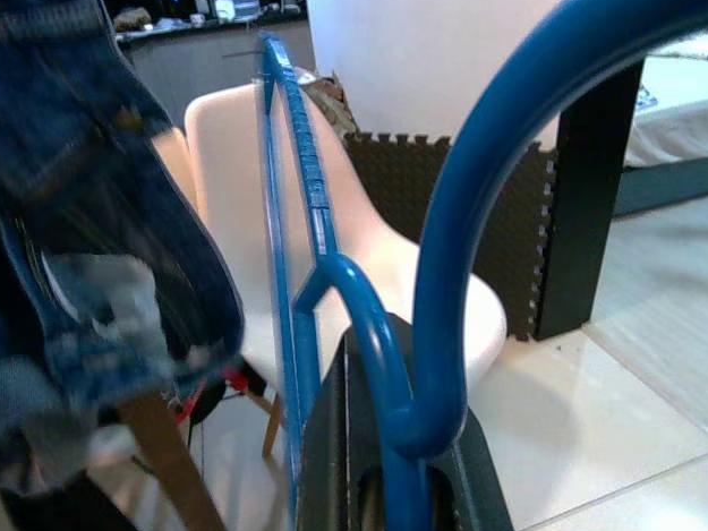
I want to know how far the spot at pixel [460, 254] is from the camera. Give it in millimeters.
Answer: The spot at pixel [460, 254] appears at a camera distance of 60 mm.
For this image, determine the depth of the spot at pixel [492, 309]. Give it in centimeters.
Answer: Measured from the camera, the spot at pixel [492, 309] is 83.1 cm away.
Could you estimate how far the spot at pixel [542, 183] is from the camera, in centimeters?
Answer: Measured from the camera, the spot at pixel [542, 183] is 105.4 cm away.
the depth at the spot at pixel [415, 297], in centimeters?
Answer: The range from the camera to the spot at pixel [415, 297] is 6.3 cm.
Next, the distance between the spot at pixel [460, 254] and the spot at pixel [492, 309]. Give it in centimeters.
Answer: From the spot at pixel [460, 254] to the spot at pixel [492, 309] it is 81.0 cm.
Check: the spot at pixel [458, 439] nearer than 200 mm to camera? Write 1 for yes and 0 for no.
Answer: 1
